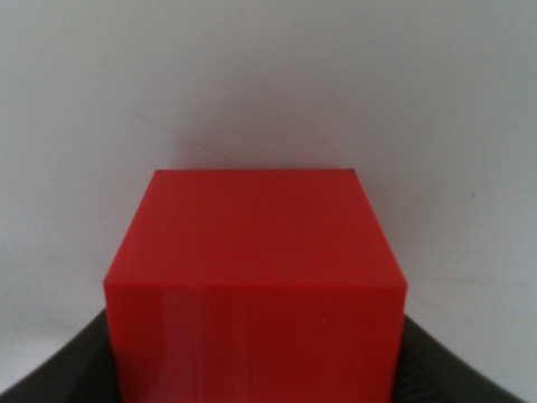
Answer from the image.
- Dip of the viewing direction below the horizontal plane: 65 degrees
